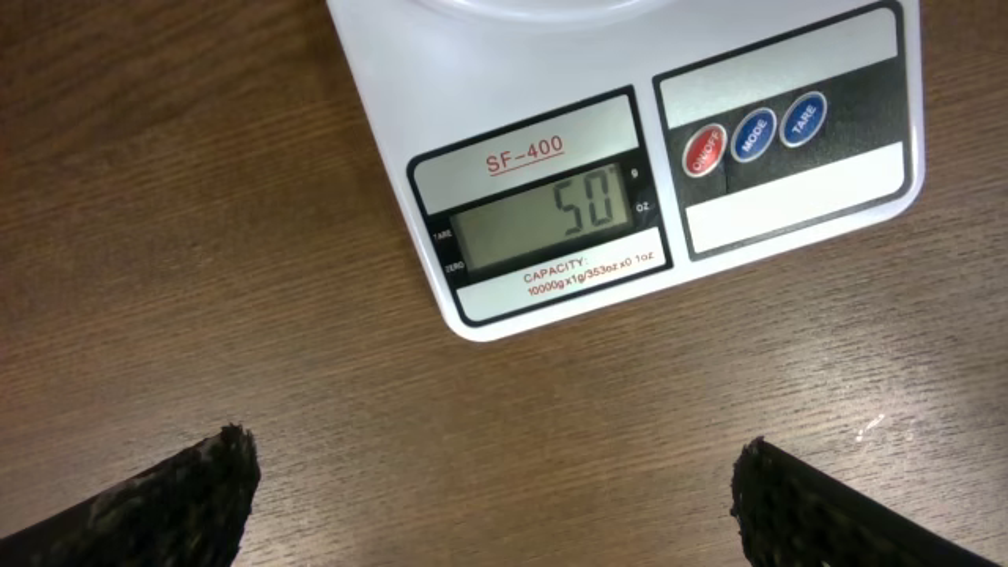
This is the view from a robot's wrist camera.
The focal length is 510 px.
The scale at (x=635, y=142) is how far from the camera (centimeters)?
14.8 cm
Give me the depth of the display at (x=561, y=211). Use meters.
0.154 m
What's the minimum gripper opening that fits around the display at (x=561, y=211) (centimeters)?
1.7 cm
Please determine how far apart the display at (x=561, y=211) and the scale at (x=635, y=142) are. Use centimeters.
2.9 cm
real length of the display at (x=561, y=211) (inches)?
2.0 in
